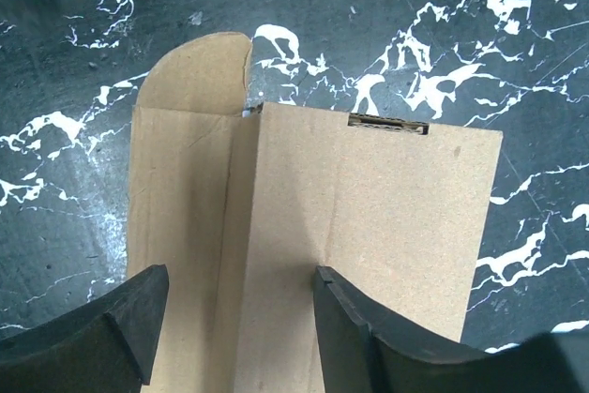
- Tell me the gap between the fingertips and the paper box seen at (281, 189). I need it in centimetres.
- 3.5 centimeters
